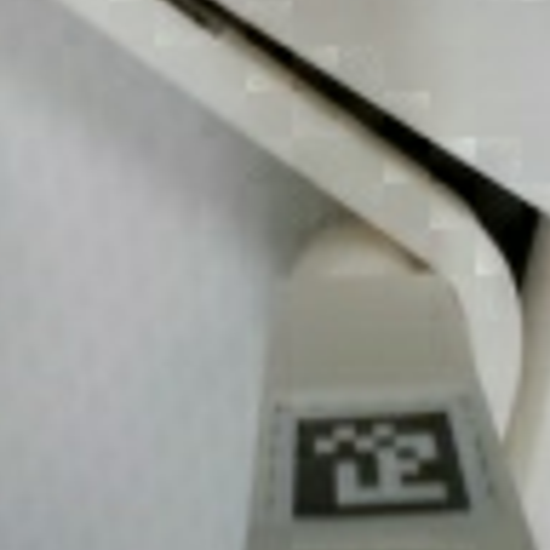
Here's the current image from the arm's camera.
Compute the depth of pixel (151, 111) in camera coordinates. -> Maybe 18.8 cm.
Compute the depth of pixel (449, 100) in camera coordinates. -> Maybe 16.1 cm.
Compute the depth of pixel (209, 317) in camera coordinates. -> Maybe 19.2 cm.
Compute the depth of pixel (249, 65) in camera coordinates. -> Maybe 16.2 cm.
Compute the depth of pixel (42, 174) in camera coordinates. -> Maybe 19.0 cm.
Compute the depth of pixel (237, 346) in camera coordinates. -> Maybe 19.2 cm.
